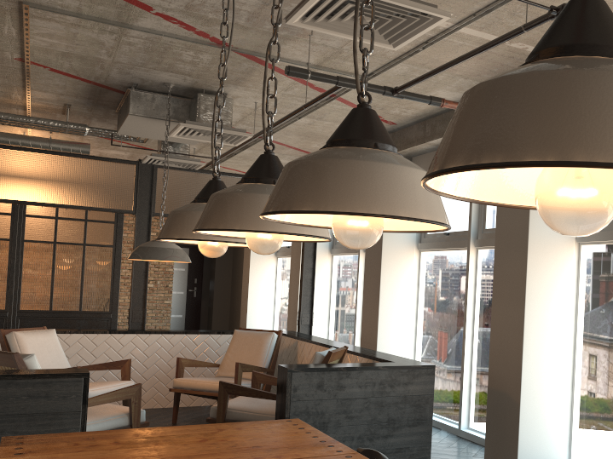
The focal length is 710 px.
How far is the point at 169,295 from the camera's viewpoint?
13.8 m

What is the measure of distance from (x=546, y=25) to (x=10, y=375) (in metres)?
3.77

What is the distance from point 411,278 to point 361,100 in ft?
21.5

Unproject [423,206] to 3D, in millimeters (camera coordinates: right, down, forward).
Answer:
(206, -43, 1274)

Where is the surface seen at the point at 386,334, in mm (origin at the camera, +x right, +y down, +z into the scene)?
(854, 1136, 7729)

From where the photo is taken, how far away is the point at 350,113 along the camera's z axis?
4.60 ft

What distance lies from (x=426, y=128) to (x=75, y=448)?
16.4 ft

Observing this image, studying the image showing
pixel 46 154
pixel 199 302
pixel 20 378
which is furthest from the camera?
pixel 199 302

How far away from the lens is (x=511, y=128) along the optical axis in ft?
2.16

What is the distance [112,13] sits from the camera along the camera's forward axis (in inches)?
203

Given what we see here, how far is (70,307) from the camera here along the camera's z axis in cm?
978

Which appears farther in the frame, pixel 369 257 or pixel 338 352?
pixel 369 257

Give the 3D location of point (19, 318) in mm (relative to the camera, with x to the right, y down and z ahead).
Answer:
(-3273, 1093, 9602)

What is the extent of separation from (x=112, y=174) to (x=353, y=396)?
15.8 feet

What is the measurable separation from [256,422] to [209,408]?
16.6ft

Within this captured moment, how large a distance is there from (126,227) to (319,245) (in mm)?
4505

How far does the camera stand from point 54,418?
4682mm

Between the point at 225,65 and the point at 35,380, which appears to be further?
the point at 35,380

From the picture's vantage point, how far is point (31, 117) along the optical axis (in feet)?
26.5

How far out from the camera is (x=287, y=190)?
1.31m

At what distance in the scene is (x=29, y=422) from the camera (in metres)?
4.64

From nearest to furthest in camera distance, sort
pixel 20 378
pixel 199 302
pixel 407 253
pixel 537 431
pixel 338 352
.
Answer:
pixel 20 378 < pixel 537 431 < pixel 338 352 < pixel 407 253 < pixel 199 302

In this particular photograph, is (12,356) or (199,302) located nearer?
(12,356)
